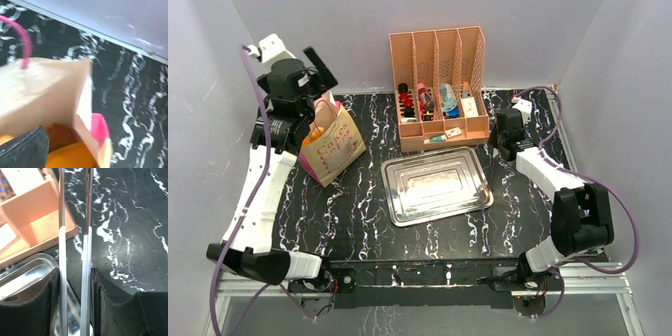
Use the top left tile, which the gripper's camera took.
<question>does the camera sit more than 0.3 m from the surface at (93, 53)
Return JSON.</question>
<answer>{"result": true}</answer>
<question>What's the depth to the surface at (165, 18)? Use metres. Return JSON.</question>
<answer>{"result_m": 0.590}</answer>
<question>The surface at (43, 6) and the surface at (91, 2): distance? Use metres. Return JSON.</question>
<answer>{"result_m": 0.099}</answer>
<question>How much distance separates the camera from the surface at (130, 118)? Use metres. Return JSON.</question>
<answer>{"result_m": 0.582}</answer>
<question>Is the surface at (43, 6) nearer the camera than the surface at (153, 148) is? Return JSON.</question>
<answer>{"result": false}</answer>
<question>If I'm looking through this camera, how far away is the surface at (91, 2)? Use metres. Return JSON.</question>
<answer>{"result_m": 0.620}</answer>
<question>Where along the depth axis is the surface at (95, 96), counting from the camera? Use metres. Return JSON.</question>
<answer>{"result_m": 0.590}</answer>
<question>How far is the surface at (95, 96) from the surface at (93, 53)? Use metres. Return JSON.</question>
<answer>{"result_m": 0.094}</answer>
